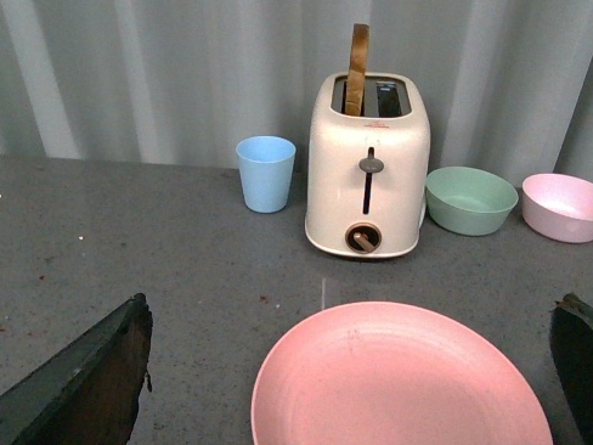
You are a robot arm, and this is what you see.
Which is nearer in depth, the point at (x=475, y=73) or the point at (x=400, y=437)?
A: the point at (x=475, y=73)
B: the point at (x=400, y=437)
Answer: B
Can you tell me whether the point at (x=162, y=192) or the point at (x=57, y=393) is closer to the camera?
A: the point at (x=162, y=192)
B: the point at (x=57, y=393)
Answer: B
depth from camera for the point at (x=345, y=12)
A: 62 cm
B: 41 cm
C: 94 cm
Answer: A
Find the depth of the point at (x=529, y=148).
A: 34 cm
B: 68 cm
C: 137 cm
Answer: B
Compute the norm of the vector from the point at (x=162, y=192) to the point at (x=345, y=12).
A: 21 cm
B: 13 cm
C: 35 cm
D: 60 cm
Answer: C
